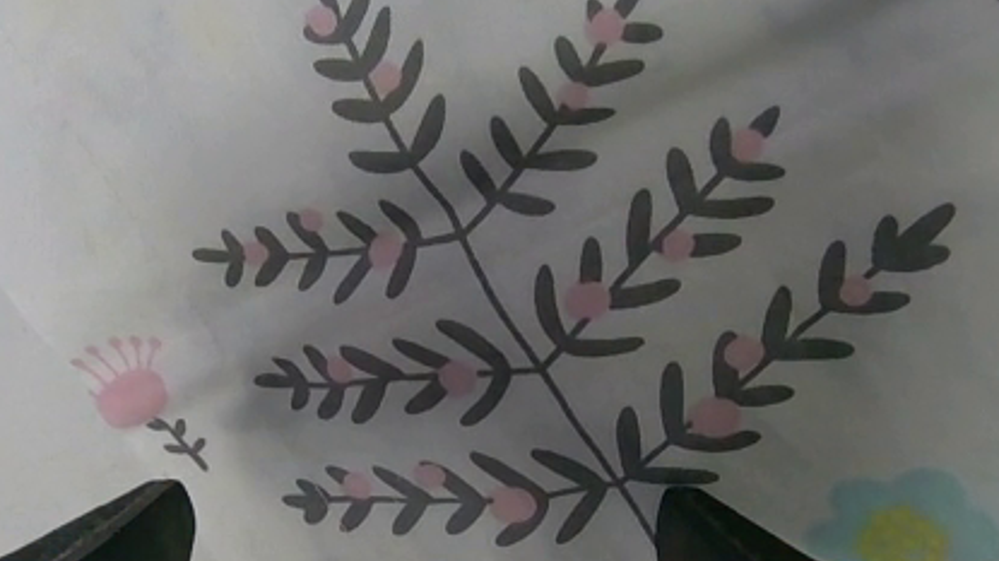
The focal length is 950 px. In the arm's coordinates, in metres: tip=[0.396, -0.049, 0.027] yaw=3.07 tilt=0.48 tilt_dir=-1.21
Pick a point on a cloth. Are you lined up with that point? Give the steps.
Cloth: at (475, 174)
Spot straight below the gripper: (433, 478)
Error right in the image ≈ 0.006 m
Error up in the image ≈ 0.052 m
Image right, in the arm's axes = (cos(yaw), sin(yaw)) = (cos(3.07), sin(3.07)) = (-0.997, 0.072)
Image up, in the arm's axes = (-sin(yaw), cos(yaw)) = (-0.072, -0.997)
Move = error right × image right + error up × image up = 0.006 × (-0.997, 0.072) + 0.052 × (-0.072, -0.997) = (-0.010, -0.051) m
Target = tip + move = (0.396, -0.049) + (-0.010, -0.051) = (0.386, -0.100) m
Distance to move = √((-0.010)² + (-0.051)²) = 0.052 m
Lined up (within 0.02 m)? 0.052 ≥ 0.02, so no
